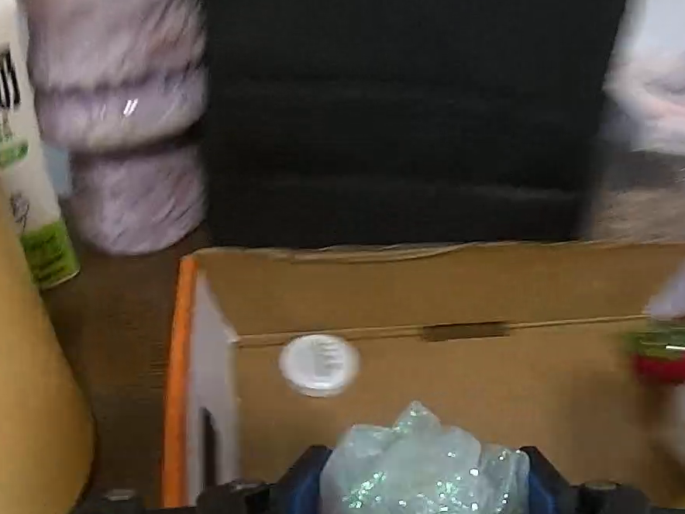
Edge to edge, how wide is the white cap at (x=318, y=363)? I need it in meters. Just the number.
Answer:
0.045
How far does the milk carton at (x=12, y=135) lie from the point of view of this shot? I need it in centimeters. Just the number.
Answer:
26.2
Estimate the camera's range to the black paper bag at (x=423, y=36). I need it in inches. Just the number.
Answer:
11.7
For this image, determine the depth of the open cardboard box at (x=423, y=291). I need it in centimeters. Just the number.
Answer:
32.6
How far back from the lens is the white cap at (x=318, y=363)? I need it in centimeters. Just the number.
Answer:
31.2
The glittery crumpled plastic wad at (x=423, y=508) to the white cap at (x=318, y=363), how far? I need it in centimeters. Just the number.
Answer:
20.1
